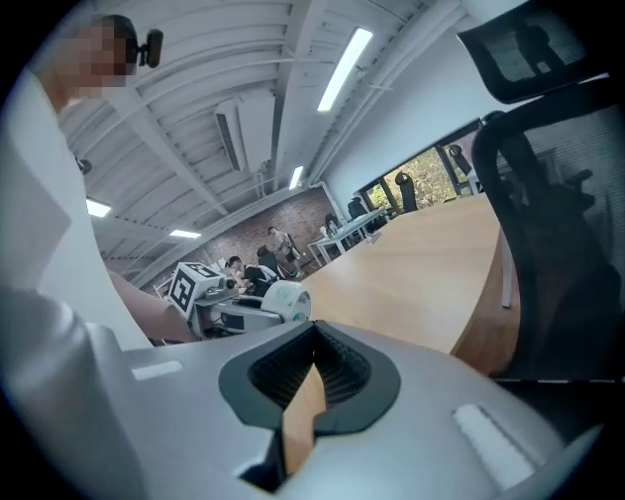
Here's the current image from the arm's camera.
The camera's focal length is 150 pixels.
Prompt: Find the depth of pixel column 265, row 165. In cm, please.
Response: Approx. 297.1 centimetres

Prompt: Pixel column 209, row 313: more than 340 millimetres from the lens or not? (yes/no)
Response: No

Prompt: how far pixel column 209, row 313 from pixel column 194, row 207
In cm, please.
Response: Approx. 393.5 centimetres

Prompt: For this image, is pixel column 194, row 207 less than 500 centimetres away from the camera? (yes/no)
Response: Yes

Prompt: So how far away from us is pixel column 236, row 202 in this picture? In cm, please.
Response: Approx. 373.1 centimetres

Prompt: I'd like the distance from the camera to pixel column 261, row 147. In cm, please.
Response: Approx. 210.0 centimetres

